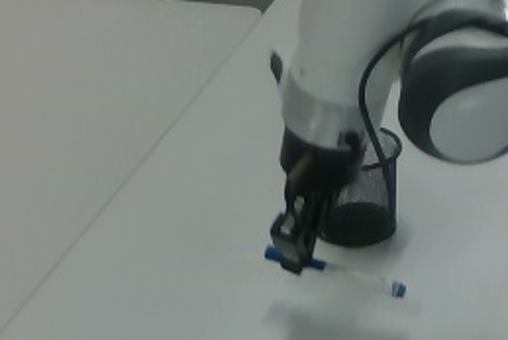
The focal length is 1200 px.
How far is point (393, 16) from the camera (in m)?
0.911
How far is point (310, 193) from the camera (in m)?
1.043
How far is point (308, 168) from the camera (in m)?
1.025
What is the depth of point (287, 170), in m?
1.043
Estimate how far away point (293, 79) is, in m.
0.977
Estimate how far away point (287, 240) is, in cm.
105.3
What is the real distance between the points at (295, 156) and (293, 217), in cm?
5.9
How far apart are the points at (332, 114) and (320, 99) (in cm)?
1.7
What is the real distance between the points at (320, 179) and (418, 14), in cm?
17.3
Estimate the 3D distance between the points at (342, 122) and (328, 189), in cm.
8.0
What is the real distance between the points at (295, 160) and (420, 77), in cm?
18.4
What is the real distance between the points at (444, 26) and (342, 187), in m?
0.196
